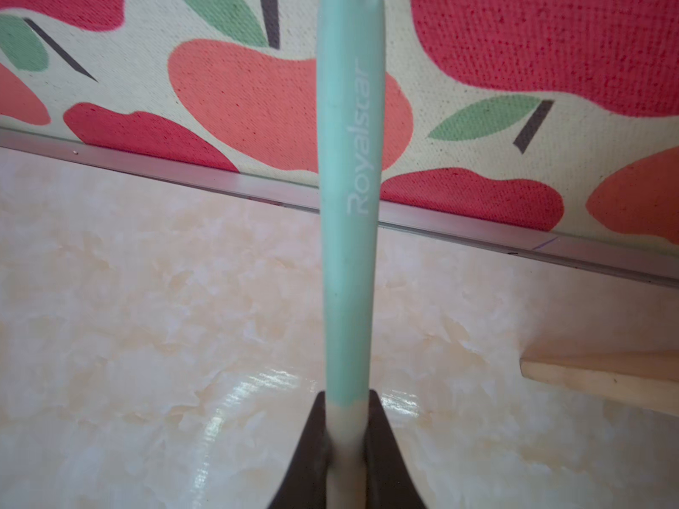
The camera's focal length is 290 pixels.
Depth-wise, of pixel column 453, row 291 and pixel column 187, row 52, the nearer is pixel column 187, row 52.
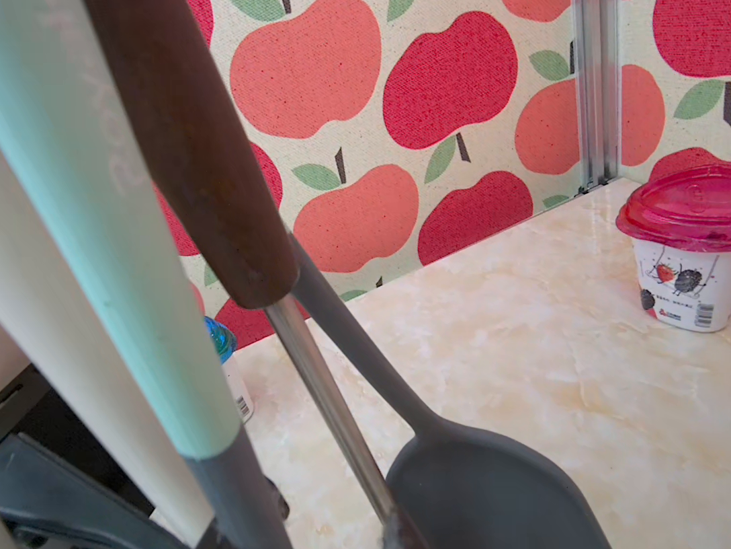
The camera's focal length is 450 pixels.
Depth-wise, of pixel column 549, row 52 and pixel column 662, row 426, the nearer is pixel column 662, row 426.
